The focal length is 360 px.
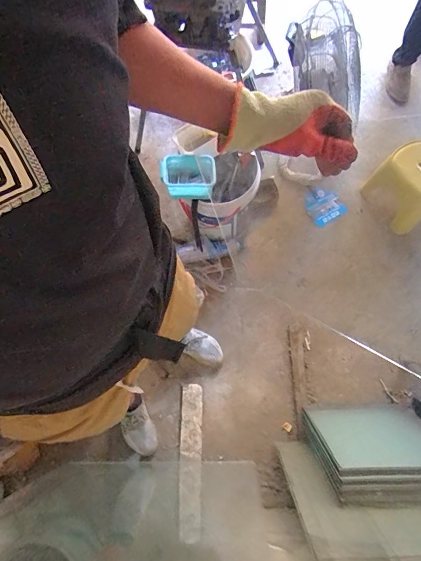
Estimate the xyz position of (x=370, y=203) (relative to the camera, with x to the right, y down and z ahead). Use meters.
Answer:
(0.767, -0.368, 1.684)

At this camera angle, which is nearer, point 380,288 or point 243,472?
point 243,472

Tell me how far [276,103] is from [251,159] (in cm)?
92.9

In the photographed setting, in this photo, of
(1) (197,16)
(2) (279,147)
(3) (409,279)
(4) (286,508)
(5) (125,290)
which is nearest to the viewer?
(5) (125,290)

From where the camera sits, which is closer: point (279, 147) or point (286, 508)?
point (279, 147)

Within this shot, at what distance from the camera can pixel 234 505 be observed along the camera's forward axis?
4.271ft

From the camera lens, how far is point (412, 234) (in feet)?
5.16

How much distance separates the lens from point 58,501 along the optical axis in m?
1.31

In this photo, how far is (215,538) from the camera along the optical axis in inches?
50.91

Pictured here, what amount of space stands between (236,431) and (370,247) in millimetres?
970

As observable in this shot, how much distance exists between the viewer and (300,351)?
1.45 metres

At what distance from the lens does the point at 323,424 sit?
4.322 ft

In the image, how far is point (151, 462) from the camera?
1.35m

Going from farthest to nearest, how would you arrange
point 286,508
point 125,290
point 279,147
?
point 286,508 → point 279,147 → point 125,290

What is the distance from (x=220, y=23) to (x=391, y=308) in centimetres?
130.9

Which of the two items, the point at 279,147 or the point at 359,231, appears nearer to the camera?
the point at 279,147

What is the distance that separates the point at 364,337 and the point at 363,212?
55.9cm

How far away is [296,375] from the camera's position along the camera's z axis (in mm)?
1421

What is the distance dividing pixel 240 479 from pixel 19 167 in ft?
4.51

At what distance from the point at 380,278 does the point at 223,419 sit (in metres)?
0.90

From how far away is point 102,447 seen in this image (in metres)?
1.38

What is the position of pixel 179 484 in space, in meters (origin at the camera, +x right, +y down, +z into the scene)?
(-0.111, 0.754, 1.324)

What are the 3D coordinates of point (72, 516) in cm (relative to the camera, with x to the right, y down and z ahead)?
(-48.5, 83.8, 129.2)
